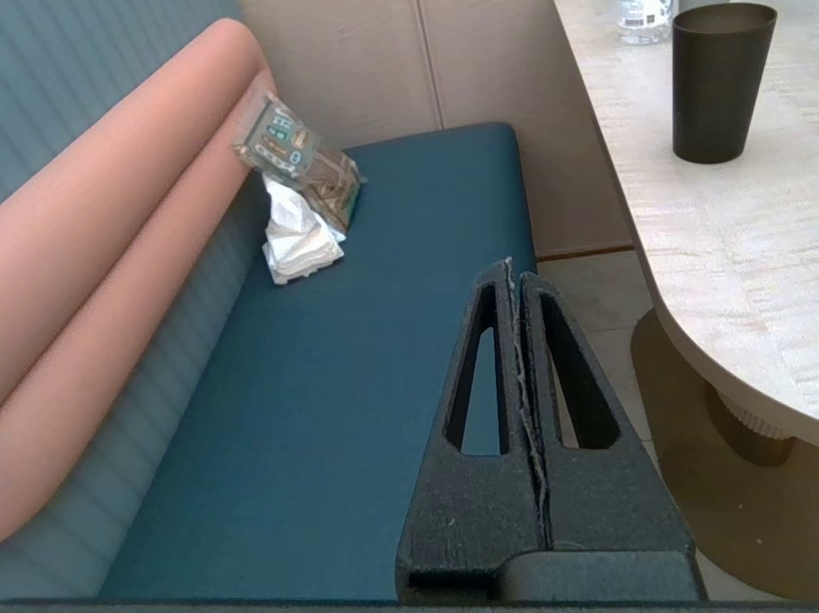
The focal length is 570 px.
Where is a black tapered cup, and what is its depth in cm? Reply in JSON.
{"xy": [726, 91], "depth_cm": 45.5}
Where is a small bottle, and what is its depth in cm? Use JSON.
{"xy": [645, 10], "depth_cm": 73.0}
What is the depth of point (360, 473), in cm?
65.2
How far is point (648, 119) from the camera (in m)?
0.587
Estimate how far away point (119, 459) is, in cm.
64.4
